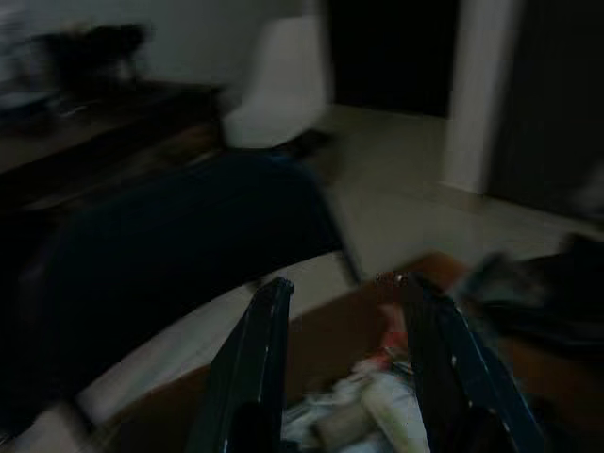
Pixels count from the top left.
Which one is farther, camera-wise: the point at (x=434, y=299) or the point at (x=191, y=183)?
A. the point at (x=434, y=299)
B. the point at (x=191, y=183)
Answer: B
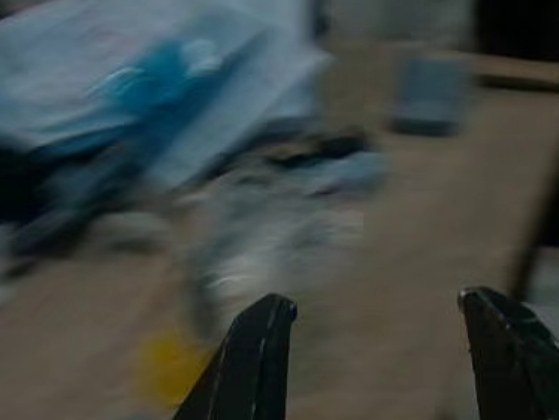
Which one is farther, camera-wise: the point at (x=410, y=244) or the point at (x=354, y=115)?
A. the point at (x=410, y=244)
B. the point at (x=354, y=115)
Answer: B
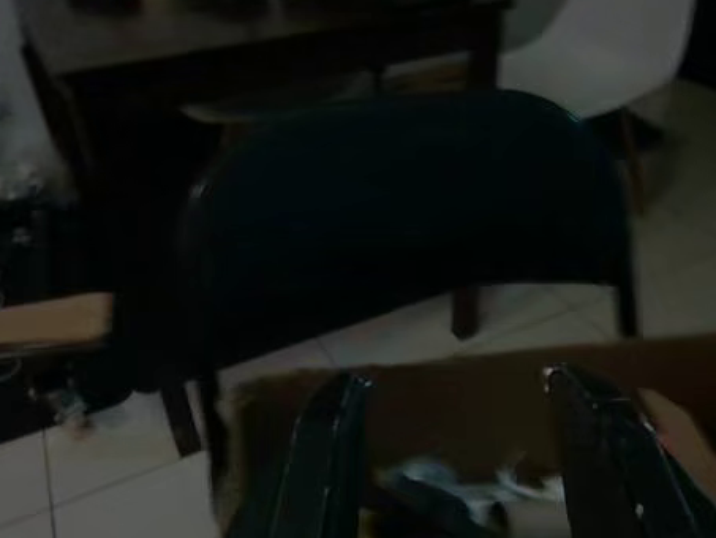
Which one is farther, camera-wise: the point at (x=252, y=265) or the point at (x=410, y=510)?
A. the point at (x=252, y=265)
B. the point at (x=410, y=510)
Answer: A
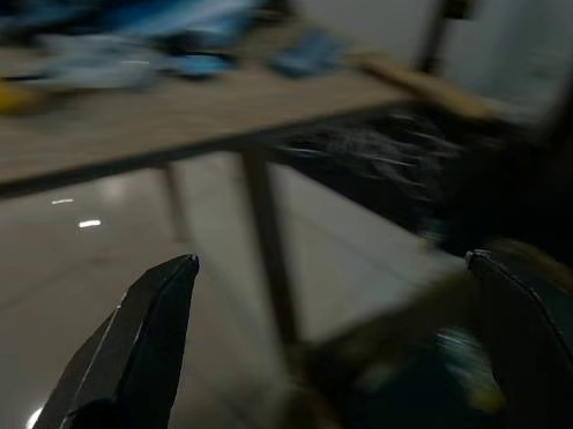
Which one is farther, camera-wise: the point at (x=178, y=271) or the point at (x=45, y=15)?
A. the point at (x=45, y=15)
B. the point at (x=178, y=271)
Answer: A
